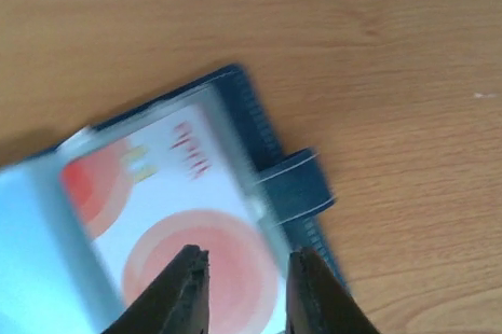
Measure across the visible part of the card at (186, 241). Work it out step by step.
Physical size ≈ 5.4 cm
Edges: (109, 280), (250, 210)
Apparent size = √((250 - 109)² + (280 - 210)²) = 157 px
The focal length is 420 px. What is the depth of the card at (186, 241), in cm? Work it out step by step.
Depth = focal length × physical size / apparent size = 420 × 5.4 / 157 = 14.4 cm
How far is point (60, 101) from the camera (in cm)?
16.0
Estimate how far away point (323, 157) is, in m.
0.17
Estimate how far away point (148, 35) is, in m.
0.16
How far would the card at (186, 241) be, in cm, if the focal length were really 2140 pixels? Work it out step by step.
Depth = focal length × physical size / apparent size = 2140 × 5.4 / 157 = 73.6 cm
